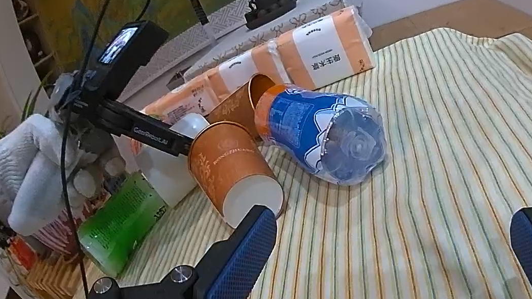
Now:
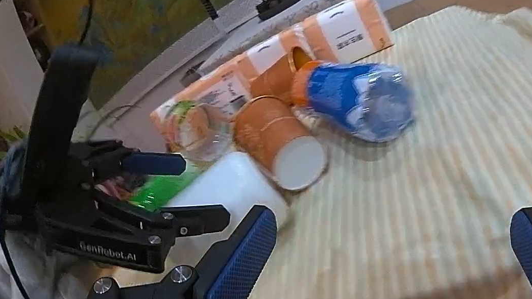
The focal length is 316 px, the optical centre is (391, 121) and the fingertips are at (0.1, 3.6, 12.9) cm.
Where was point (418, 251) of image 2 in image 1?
out of view
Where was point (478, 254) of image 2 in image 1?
out of view
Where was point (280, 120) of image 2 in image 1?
[234, 152]
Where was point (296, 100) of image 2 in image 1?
[259, 128]
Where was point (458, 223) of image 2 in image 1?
[422, 296]
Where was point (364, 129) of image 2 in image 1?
[324, 172]
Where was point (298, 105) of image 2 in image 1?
[261, 133]
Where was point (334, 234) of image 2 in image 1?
[284, 289]
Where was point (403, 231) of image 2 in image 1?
[358, 297]
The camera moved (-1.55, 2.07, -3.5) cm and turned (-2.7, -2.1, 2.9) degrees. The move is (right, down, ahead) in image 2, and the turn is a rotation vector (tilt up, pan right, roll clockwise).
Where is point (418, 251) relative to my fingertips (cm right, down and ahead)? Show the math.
Match in image 1: out of view, so can't triangulate
Depth by eye ~ 18.1 cm
Right of the camera ~ 1.7 cm
Down from the camera ~ 8.0 cm
Offset = (right, down, depth) - fingertips = (1.7, 8.0, 18.1) - (0.1, 3.6, 12.9) = (1.6, 4.4, 5.2) cm
Is that point where the fingertips would close? no
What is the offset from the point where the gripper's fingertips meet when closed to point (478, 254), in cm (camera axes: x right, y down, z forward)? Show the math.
Match in image 1: out of view, so can't triangulate
Depth by eye ~ 16.3 cm
Right of the camera ~ 4.9 cm
Down from the camera ~ 7.6 cm
Offset = (right, down, depth) - fingertips = (4.9, 7.6, 16.3) - (0.1, 3.6, 12.9) = (4.8, 4.0, 3.4) cm
Is that point where the fingertips would close? no
